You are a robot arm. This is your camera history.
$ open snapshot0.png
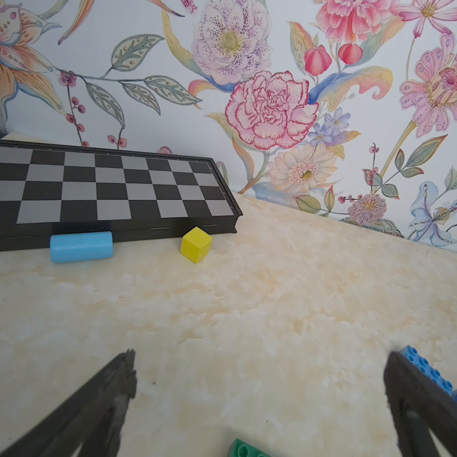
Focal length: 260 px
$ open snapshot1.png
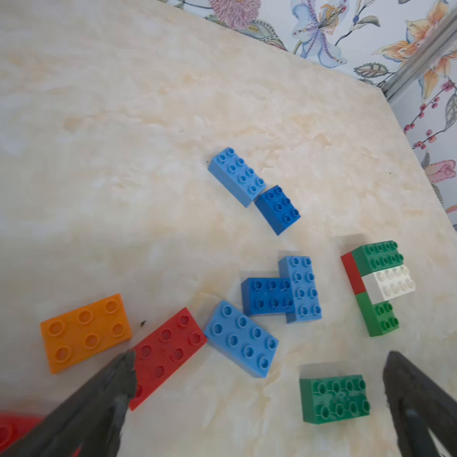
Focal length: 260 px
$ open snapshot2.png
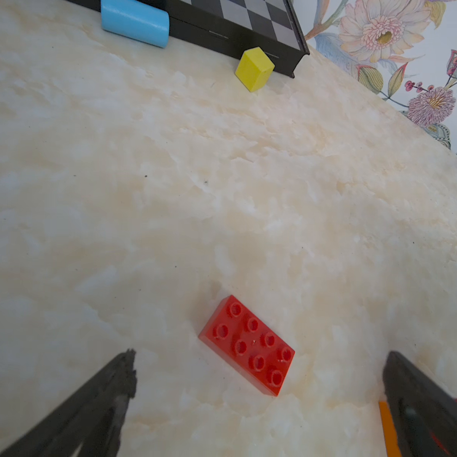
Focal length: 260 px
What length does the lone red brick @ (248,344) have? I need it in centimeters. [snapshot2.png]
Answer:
6.4
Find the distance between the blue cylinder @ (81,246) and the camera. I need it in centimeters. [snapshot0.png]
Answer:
28.1
